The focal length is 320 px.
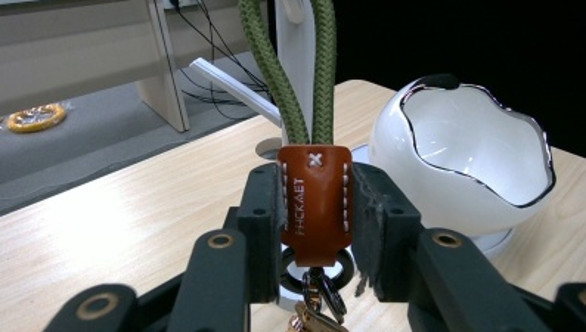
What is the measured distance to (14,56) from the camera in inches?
42.15

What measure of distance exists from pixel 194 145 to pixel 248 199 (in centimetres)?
33.8

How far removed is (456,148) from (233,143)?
0.813 ft

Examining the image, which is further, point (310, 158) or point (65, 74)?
point (65, 74)

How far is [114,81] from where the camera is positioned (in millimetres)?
1318

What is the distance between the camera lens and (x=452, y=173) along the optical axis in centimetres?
20.1

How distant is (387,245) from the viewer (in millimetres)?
75

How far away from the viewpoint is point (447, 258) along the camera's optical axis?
6.3 centimetres

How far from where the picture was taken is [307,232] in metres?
0.097

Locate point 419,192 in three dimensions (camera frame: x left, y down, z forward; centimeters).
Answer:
(-8.6, 1.8, 21.8)

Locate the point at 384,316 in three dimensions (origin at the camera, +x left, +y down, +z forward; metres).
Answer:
(-0.063, 0.104, 0.220)

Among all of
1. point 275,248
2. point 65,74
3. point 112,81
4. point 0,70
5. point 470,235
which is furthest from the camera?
point 112,81

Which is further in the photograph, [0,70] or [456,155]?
[0,70]

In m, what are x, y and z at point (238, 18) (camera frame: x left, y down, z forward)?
(0.258, -0.699, 1.514)

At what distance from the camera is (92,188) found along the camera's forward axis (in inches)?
13.11

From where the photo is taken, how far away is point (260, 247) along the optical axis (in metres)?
0.076

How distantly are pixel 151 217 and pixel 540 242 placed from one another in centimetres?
34.3

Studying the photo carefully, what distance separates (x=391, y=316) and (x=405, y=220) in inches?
7.00

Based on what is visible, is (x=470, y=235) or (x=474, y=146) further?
(x=474, y=146)

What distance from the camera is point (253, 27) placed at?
105 millimetres

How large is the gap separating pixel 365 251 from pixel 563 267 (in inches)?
10.20

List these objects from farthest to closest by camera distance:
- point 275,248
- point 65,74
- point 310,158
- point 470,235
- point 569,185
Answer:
point 65,74 → point 569,185 → point 470,235 → point 310,158 → point 275,248

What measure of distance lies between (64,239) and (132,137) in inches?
58.60
